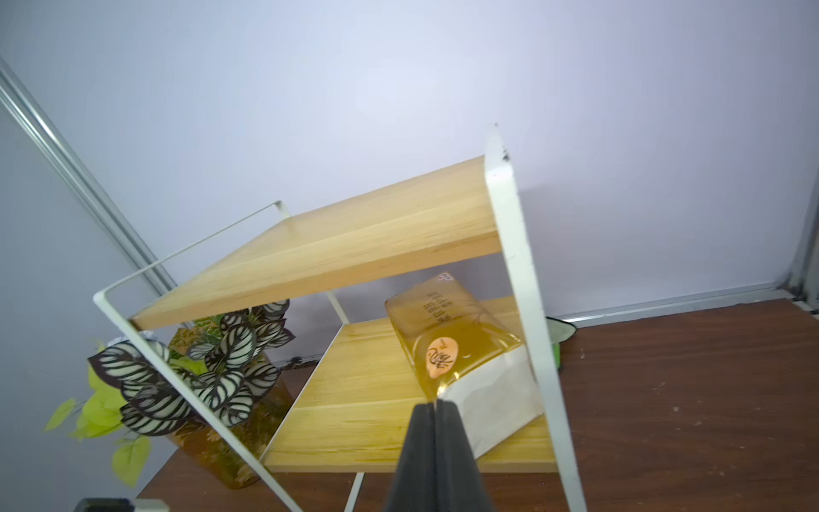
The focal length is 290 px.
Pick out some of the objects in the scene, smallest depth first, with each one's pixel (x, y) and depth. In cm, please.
brown and white package: [457, 352], 21.2 cm
wooden two-tier shelf: [352, 413], 29.5 cm
potted artificial plant: [222, 359], 35.4 cm

